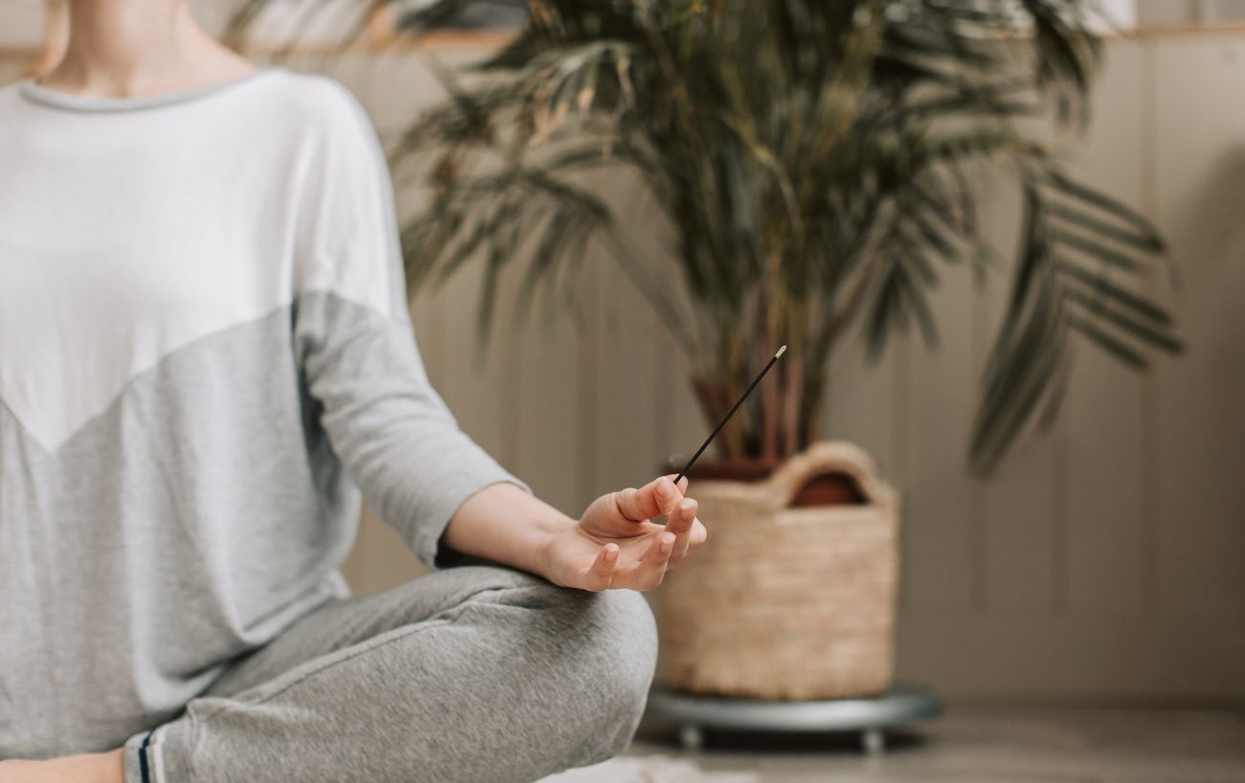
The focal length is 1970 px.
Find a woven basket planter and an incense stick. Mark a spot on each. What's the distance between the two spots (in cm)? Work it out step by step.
Woven basket planter: pixel (785, 588), depth ≈ 251.7 cm
Incense stick: pixel (729, 415), depth ≈ 138.6 cm
Gap across the image ≈ 27.2 cm
Depth gap = 251.7 - 138.6 = 113.1 cm
Distance = √(gap across the image² + depth gap²) = √(27.2² + 113.1²) = 116.3 cm
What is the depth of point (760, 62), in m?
2.513
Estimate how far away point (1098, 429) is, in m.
2.929
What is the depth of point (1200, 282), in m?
2.901
